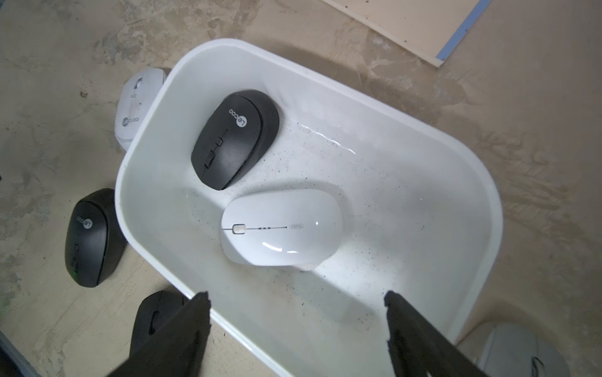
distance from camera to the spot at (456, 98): 0.192 m
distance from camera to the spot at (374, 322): 0.181 m
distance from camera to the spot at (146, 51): 0.270 m
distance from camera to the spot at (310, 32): 0.228 m
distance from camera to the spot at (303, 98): 0.178 m
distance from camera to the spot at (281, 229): 0.174 m
